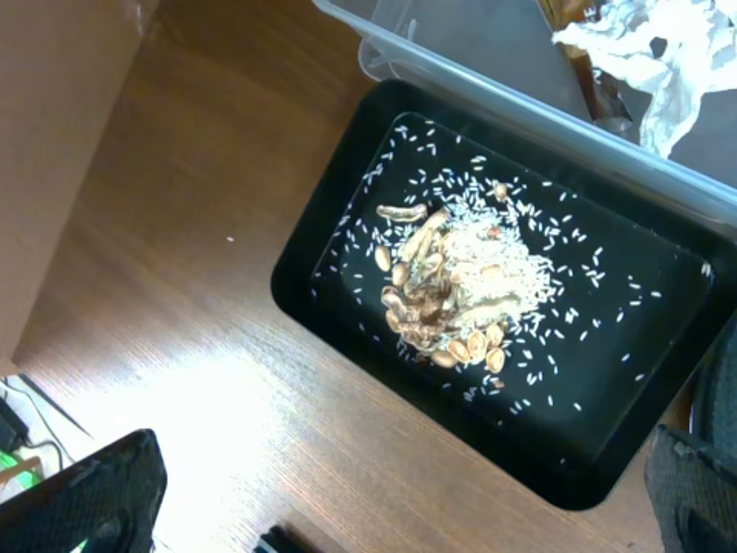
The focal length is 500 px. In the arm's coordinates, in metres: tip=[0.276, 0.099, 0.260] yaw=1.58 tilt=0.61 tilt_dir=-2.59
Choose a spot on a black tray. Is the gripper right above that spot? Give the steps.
Black tray: at (564, 444)
Spot straight below the gripper: (537, 347)
Error right in the picture ≈ 0.017 m
Error up in the picture ≈ -0.066 m
Picture right, in the arm's axes = (cos(yaw), sin(yaw)) = (cos(1.58), sin(1.58)) = (-0.009, 1.000)
Picture up, in the arm's axes = (-sin(yaw), cos(yaw)) = (-1.000, -0.009)
Move = error right × picture right + error up × picture up = 0.017 × (-0.009, 1.000) + (-0.066) × (-1.000, -0.009) = (0.066, 0.018) m
Target = tip + move = (0.276, 0.099) + (0.066, 0.018) = (0.342, 0.117) m
Length of the move = √(0.066² + 0.018²) = 0.068 m
Lined up (within 0.02 m)? 0.068 ≥ 0.02, so no
